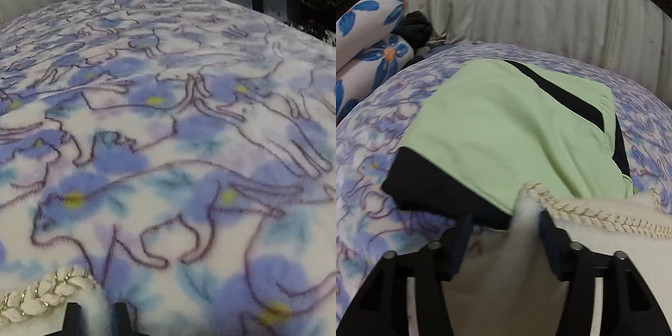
Input: Are the camera and the blue floral bedspread @ <186, 197> separated by more than 11 cm? (yes/no)
Output: yes
Input: I'd like the distance from the camera to the spot at <7, 111>. Tell me briefly.
Output: It's 26.4 cm away.
Input: From this vantage point, how far off is the spot at <52, 157>? Tell me briefly.
Output: Approximately 19.8 cm.
Input: I need to know which is nearer the camera, the spot at <313, 253> or the spot at <258, 107>. Tell me briefly.
Output: The spot at <313, 253> is closer.
Input: From the camera, how far is the spot at <331, 227>? Tell me briefly.
Output: Estimated at 14.2 cm.
